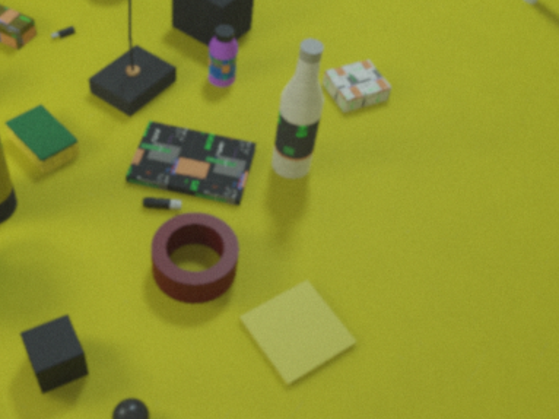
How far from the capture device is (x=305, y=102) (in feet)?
3.271

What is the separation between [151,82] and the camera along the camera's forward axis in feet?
3.811

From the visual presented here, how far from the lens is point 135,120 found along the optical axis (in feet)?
3.784

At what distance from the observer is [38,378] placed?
2.739ft

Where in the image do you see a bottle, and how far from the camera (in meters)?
(299, 114), 1.007 meters

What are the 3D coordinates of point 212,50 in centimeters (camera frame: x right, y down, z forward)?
(-10.8, -25.5, 117.1)

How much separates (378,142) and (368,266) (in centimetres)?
24.4

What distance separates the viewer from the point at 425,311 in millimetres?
993

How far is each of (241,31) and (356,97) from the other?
25.2 centimetres

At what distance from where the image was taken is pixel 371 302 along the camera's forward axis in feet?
3.257

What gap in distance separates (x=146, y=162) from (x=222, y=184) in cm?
11.8

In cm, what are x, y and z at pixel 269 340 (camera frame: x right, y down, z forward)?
(-1.3, 16.6, 93.2)

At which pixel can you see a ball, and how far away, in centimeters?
[130, 416], 82.0 centimeters

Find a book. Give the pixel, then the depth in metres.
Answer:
[191,162], 1.093 metres

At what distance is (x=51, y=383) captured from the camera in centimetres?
85.7

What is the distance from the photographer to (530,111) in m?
1.265
